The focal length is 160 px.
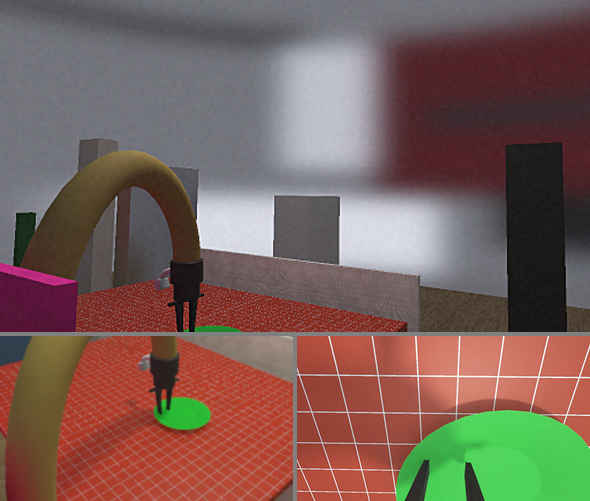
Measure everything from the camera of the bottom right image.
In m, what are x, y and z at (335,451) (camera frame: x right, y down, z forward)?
(-0.092, 0.028, 0.137)

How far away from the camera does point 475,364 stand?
108mm

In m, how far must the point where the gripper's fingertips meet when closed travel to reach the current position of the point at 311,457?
0.118

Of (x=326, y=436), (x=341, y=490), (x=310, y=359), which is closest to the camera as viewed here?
(x=310, y=359)

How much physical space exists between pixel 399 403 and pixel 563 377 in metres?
0.116

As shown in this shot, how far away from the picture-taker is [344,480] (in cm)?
15.0

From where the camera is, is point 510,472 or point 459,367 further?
point 510,472

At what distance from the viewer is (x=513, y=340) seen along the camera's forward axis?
4.00 inches

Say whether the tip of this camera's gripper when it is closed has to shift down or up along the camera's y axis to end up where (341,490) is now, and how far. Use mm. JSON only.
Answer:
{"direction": "down", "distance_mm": 32}

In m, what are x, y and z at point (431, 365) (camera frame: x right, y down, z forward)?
(-0.008, -0.035, 0.108)

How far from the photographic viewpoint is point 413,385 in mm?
114

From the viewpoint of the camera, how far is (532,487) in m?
0.144

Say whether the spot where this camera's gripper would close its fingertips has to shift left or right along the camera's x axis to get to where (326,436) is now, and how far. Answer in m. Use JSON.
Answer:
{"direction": "left", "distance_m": 0.099}

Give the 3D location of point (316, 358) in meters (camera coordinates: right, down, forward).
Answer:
(-0.084, -0.040, 0.108)

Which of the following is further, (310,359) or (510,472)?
(510,472)

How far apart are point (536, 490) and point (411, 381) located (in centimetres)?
14.3

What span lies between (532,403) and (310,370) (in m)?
0.158

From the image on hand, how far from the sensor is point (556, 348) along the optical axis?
0.338 ft

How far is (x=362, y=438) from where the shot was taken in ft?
0.431

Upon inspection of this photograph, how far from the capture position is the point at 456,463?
5.34 inches

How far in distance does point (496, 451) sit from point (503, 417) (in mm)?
37

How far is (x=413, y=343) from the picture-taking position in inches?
4.06

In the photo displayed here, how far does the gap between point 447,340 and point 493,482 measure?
121mm

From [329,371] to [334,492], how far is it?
117 mm

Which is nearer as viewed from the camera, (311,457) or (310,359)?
(310,359)

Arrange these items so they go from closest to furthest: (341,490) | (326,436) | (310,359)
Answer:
(310,359)
(326,436)
(341,490)

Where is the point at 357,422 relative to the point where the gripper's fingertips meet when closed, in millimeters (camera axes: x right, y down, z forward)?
(-70, -34, 4)
